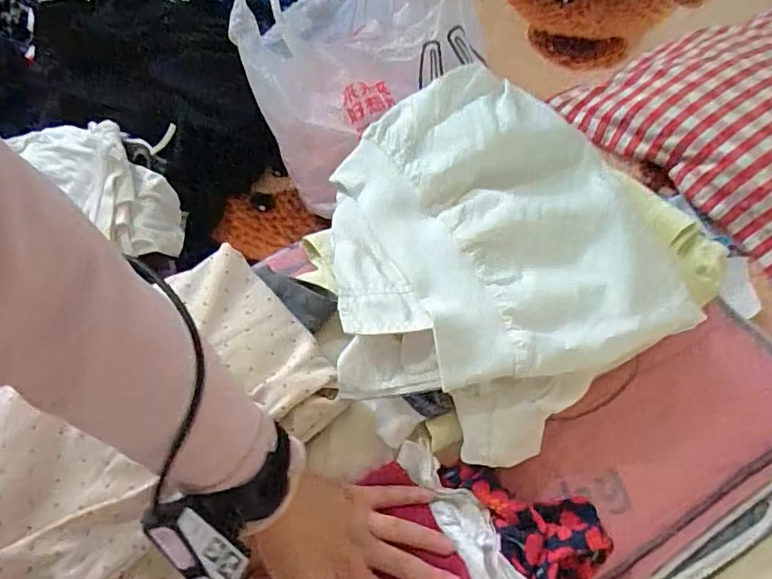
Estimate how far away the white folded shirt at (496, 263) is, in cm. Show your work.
Opposite edges: (364, 131), (580, 400)
Physical size ~ 30.0 cm
Apparent size = sqrt((580 - 364)**2 + (400 - 131)**2) = 345 px
Focal length ~ 550 px
Distance from the camera = focal length * physical size / apparent size = 550 * 30.0 / 345 = 47.8 cm
